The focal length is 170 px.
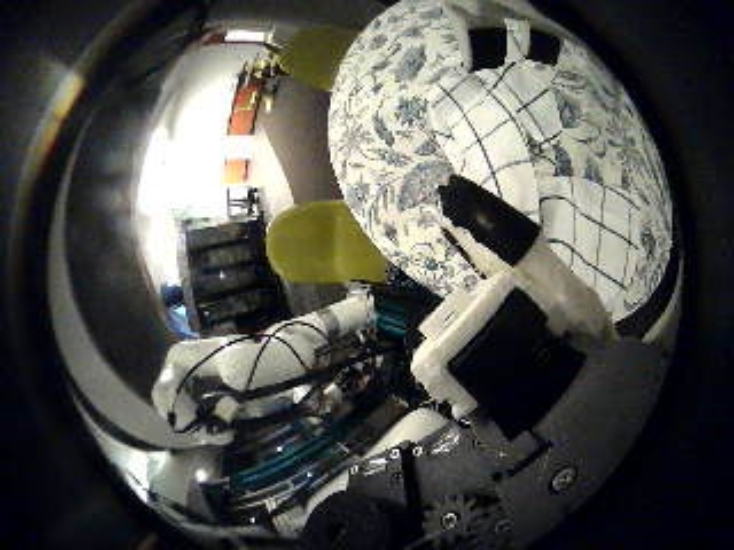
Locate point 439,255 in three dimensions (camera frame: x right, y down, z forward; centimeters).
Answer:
(13.6, -2.8, 30.3)

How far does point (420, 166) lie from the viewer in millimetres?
283

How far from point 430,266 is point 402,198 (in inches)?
5.79

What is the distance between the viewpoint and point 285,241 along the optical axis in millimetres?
878

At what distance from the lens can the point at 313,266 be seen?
3.289 ft

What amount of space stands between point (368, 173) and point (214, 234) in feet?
12.996

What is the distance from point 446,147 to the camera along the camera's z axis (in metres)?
0.221

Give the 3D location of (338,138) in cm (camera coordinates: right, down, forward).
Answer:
(-7.5, -37.4, 41.5)

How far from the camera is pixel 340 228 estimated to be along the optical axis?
1.009 m

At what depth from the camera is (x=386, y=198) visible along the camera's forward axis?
356mm

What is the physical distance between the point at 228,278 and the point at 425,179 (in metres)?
3.904

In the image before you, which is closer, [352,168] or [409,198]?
[409,198]

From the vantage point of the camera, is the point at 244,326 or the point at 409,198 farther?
the point at 244,326

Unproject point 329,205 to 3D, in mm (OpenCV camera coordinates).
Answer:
(-194, -359, 904)

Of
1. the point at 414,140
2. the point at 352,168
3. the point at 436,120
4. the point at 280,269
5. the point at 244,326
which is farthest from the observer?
the point at 244,326

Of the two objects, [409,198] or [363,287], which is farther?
[363,287]

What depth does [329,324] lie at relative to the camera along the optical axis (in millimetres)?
465

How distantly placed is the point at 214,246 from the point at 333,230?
3.341 metres

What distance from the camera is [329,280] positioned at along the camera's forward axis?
1.058 m

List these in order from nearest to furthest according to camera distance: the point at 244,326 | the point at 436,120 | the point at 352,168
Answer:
the point at 436,120 → the point at 352,168 → the point at 244,326

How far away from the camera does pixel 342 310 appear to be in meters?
0.512

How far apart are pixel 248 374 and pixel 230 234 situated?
3.975 metres

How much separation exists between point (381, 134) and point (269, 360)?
0.515 m
